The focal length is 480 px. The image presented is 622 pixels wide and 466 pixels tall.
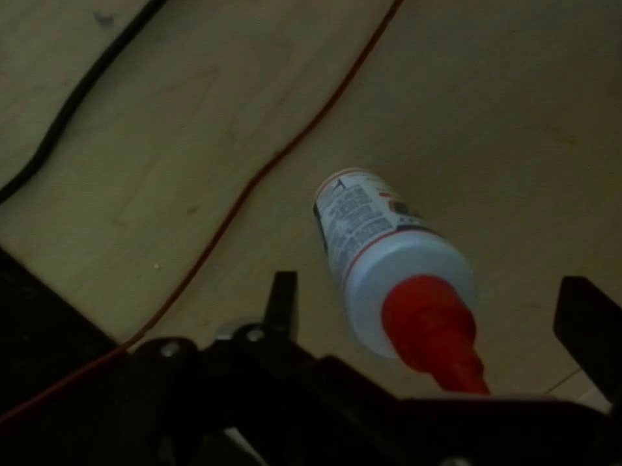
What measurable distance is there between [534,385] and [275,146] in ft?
0.751

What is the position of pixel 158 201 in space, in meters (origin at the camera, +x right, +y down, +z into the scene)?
(-0.068, -0.014, 0.221)

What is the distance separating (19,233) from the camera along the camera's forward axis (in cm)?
21.8

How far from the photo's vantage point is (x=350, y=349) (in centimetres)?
26.7

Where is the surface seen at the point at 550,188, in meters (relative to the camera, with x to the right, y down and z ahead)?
(0.127, -0.024, 0.246)

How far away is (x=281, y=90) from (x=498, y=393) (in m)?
0.231

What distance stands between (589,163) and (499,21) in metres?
0.091

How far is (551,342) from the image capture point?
0.289 m

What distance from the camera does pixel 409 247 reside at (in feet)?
0.481

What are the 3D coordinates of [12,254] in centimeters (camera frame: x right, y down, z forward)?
(-13.2, 1.0, 22.1)

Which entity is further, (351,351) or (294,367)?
(351,351)

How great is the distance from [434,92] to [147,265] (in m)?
0.157

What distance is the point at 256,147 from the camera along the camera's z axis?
0.217 m

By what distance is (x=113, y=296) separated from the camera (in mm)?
235

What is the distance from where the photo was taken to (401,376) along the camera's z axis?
11.07 inches

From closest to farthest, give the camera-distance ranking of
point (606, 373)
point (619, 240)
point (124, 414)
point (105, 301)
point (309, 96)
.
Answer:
point (124, 414) → point (606, 373) → point (309, 96) → point (105, 301) → point (619, 240)

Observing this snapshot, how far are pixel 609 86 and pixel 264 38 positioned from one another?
0.170 m

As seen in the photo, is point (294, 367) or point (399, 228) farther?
point (399, 228)

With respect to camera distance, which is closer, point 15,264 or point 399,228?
point 399,228

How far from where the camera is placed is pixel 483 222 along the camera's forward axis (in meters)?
0.248

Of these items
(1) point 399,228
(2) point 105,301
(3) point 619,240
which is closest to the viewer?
(1) point 399,228

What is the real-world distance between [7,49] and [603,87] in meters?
0.263

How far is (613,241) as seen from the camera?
266 mm
